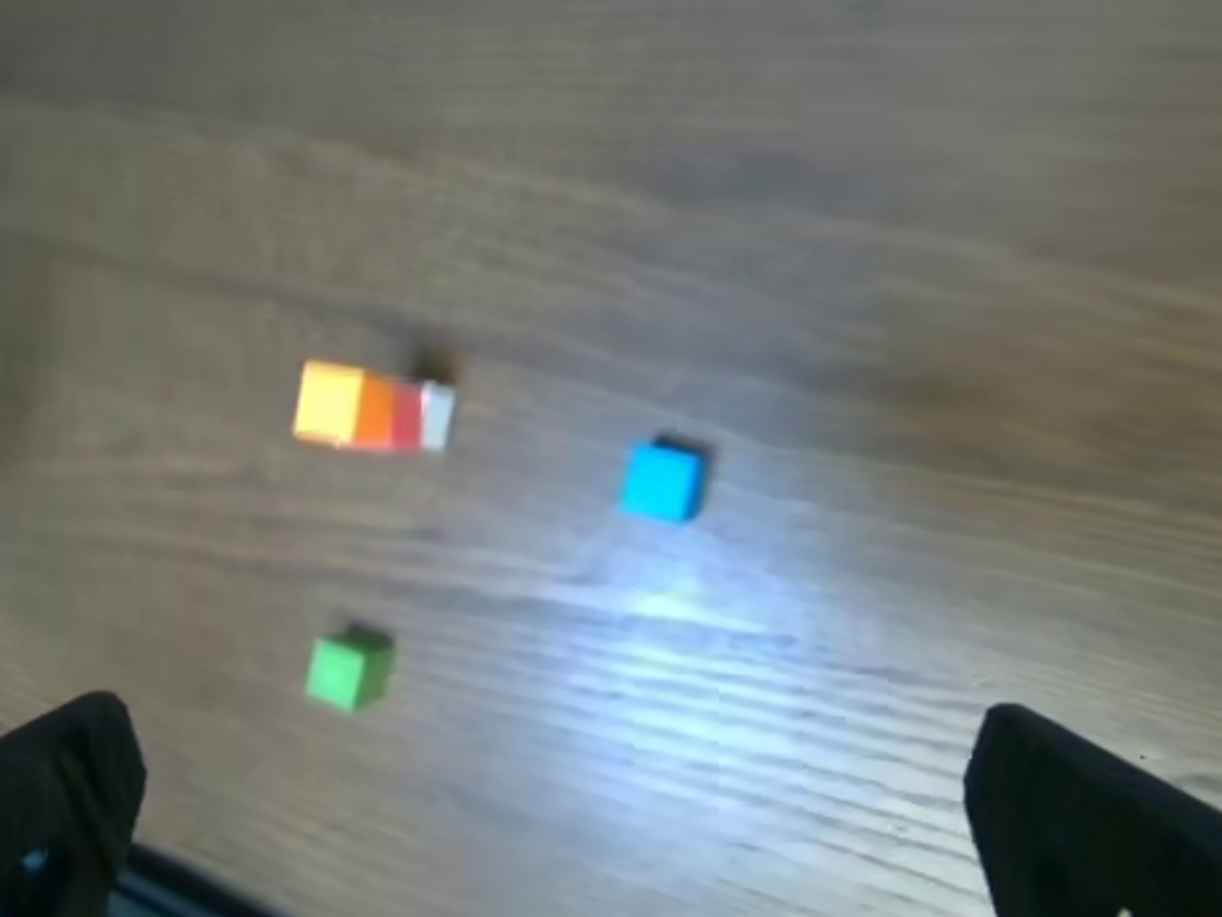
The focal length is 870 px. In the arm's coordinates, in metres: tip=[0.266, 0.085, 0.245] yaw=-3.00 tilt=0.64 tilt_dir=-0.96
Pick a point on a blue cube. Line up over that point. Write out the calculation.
Blue cube: at (662, 480)
Spot straight below the gripper: (757, 607)
Offset right in the image ≈ -0.034 m
Offset up in the image ≈ 0.048 m
Image right, in the arm's axes = (cos(yaw), sin(yaw)) = (cos(-3.00), sin(-3.00)) = (-0.990, -0.141)
Image up, in the arm's axes = (-sin(yaw), cos(yaw)) = (0.141, -0.990)
Move = offset right × image right + offset up × image up = -0.034 × (-0.990, -0.141) + 0.048 × (0.141, -0.990) = (0.040, -0.043) m
New position = tip + move = (0.266, 0.085) + (0.040, -0.043) = (0.306, 0.042) m
Distance to move = √(0.040² + (-0.043)²) = 0.059 m
Lined up already (within 0.02 m)? 0.059 ≥ 0.02, so no
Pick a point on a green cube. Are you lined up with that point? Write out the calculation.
Green cube: at (348, 667)
Spot straight below the gripper: (757, 607)
Offset right in the image ≈ -0.174 m
Offset up in the image ≈ -0.034 m
Image right, in the arm's axes = (cos(yaw), sin(yaw)) = (cos(-3.00), sin(-3.00)) = (-0.990, -0.141)
Image up, in the arm's axes = (-sin(yaw), cos(yaw)) = (0.141, -0.990)
Move = offset right × image right + offset up × image up = -0.174 × (-0.990, -0.141) + (-0.034) × (0.141, -0.990) = (0.167, 0.058) m
New position = tip + move = (0.266, 0.085) + (0.167, 0.058) = (0.433, 0.143) m
Distance to move = √(0.167² + 0.058²) = 0.177 m
Lined up (within 0.02 m)? 0.177 ≥ 0.02, so no
